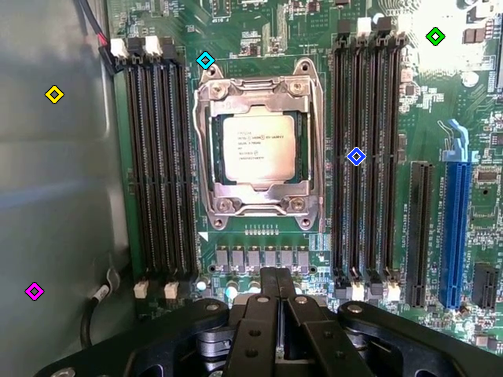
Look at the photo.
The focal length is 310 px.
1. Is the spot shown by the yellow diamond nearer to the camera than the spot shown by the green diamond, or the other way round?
spot shown by the yellow diamond
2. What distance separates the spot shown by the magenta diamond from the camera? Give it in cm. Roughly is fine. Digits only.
14
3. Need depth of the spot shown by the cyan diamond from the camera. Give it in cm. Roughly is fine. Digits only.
19
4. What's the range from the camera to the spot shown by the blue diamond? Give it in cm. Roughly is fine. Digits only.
18
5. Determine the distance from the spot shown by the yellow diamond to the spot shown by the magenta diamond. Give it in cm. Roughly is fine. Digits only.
9
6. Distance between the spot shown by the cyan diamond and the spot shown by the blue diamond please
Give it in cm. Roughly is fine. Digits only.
11
